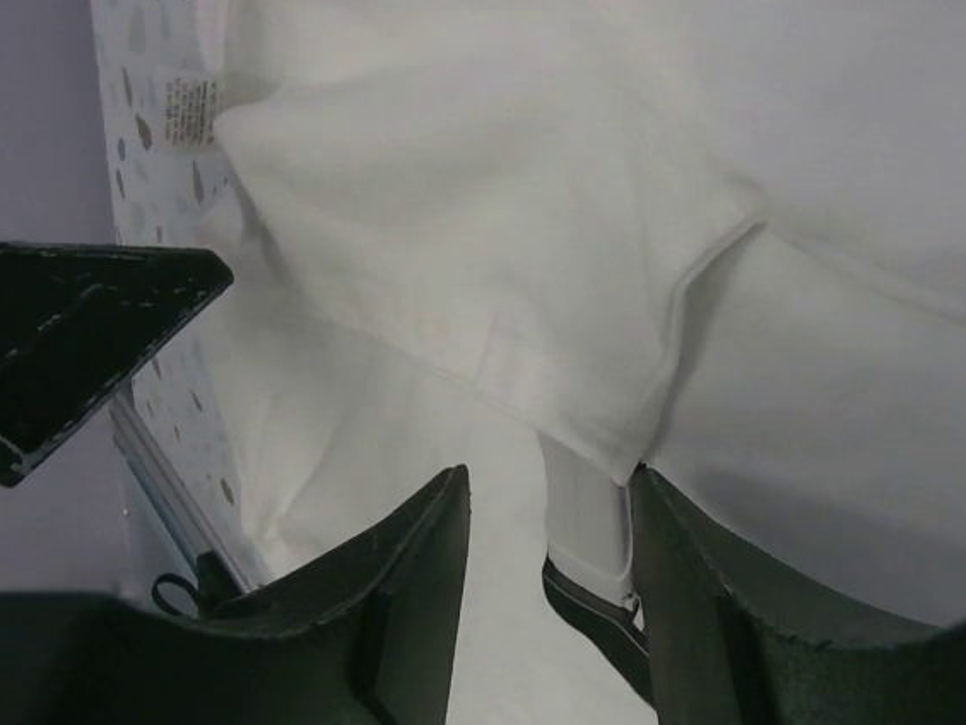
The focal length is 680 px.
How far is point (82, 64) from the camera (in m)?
0.402
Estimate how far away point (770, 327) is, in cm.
13.8
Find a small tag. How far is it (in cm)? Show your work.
Location: (190, 94)
Edge pixels: (189, 72), (189, 149)
Size in pixels = 149 - 72 = 77 px
True size ≈ 2.5 cm
Depth = focal length × true size / size in pixels = 680 × 2.5 / 77 = 22.1 cm
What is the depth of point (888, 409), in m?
0.125
